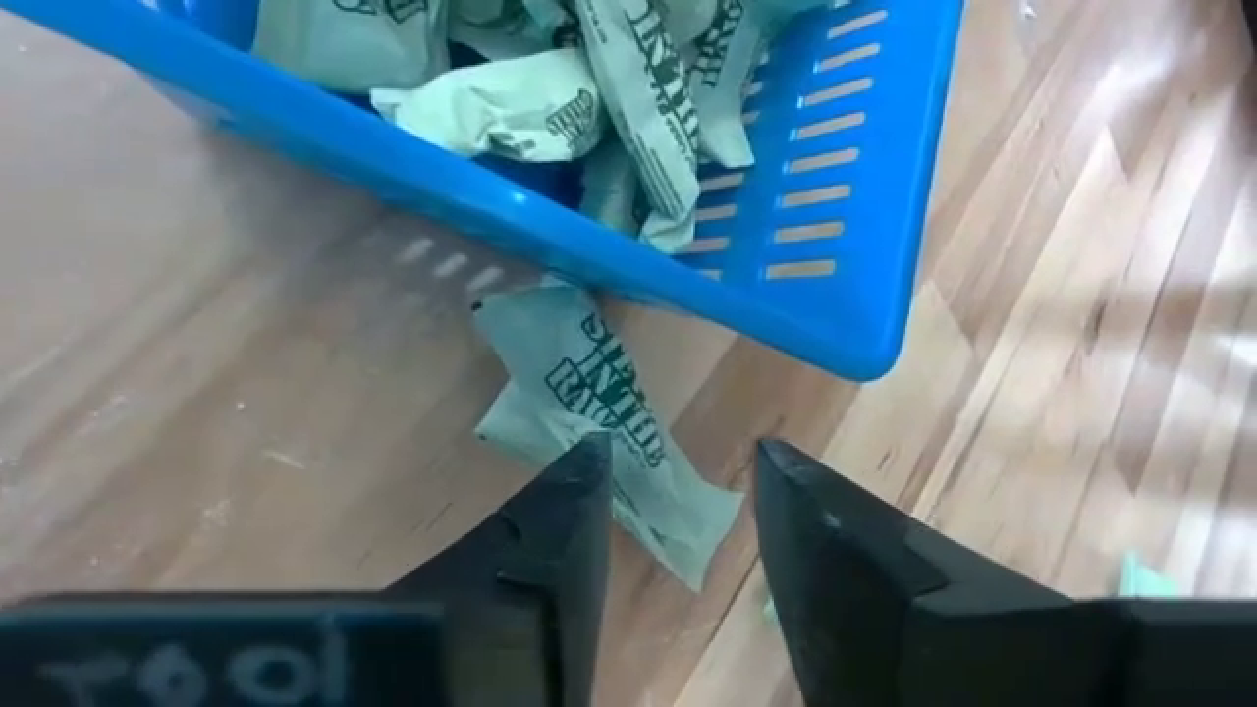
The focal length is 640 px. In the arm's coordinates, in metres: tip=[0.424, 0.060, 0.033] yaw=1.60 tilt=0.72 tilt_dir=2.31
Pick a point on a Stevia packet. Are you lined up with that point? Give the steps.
Stevia packet: pixel (598, 401)
Going straight down, the gripper lands at: (621, 462)
Offset right in the picture ≈ -0.005 m
Offset up in the picture ≈ 0.012 m
Picture right, in the arm's axes = (cos(yaw), sin(yaw)) = (cos(1.60), sin(1.60)) = (-0.029, 1.000)
Picture up, in the arm's axes = (-sin(yaw), cos(yaw)) = (-1.000, -0.029)
Move = offset right × picture right + offset up × picture up = -0.005 × (-0.029, 1.000) + 0.012 × (-1.000, -0.029) = (-0.012, -0.005) m
Target = tip + move = (0.424, 0.060) + (-0.012, -0.005) = (0.412, 0.055) m
Distance to move = √((-0.012)² + (-0.005)²) = 0.013 m
Lined up (within 0.02 m)? 0.013 < 0.02, so yes
